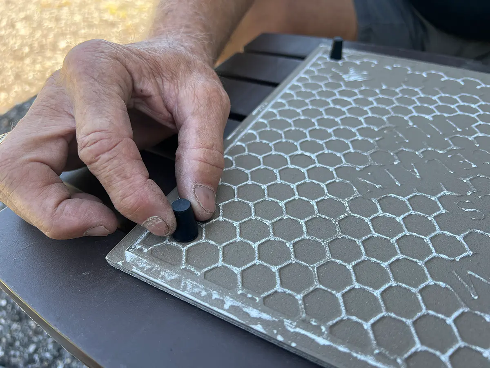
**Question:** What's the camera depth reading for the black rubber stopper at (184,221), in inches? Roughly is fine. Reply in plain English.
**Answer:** 9 inches, roughly.

